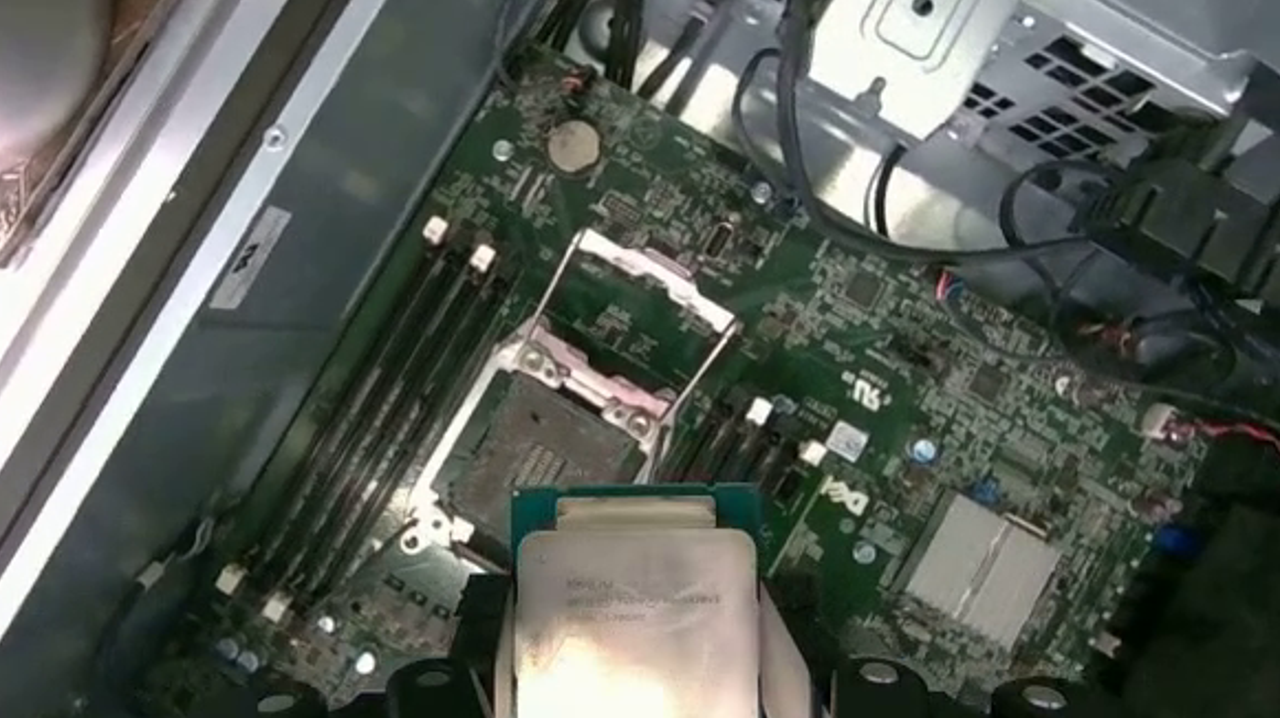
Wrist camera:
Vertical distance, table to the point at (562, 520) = 192mm
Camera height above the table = 351mm
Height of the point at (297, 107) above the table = 168mm
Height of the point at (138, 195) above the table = 0mm
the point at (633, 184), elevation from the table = 17mm
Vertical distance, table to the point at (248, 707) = 246mm
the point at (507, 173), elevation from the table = 18mm
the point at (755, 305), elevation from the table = 16mm
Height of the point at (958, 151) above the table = 0mm
